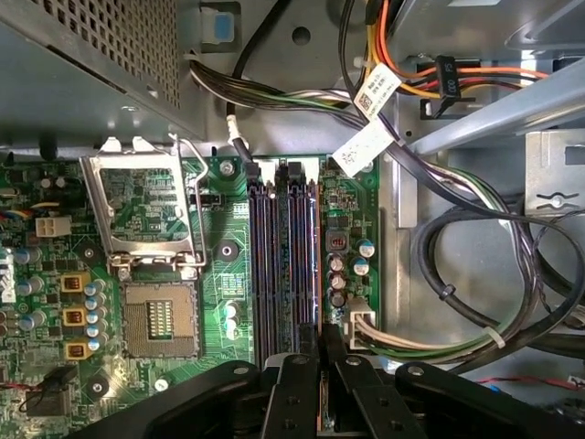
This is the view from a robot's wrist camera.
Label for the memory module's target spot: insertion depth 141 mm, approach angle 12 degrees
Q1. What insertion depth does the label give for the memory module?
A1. 141 mm

Q2. Along the viewing direction, how far away is the surface at column 536, row 94? Measure in m. Leave out the unit.
A2. 0.081

Q3. Work out how far the surface at column 397, row 237 is from the glossy green motherboard at column 218, row 291. Measure in m. Leave out the unit.
A3. 0.102

Q4. Camera distance of the surface at column 397, row 237? Measure in m. Leave out the unit.
A4. 0.200

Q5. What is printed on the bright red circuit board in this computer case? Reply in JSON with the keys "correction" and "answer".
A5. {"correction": "The circuit board is green, not bright red.", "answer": null}

Q6. Depth of the glossy green motherboard at column 218, row 291 from the viewer? Measure in m. Leave out the unit.
A6. 0.193

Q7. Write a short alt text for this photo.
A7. A black gripper reaches into an open desktop computer with its internal parts exposed.

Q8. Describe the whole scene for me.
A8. The photo looks into an open metal computer case, with a circuit board on the left and bundles of cables on the right. The metal frame of the processor socket is flipped open, and upright memory slots stand beside it. Black gripper jaws reach in from the bottom edge.

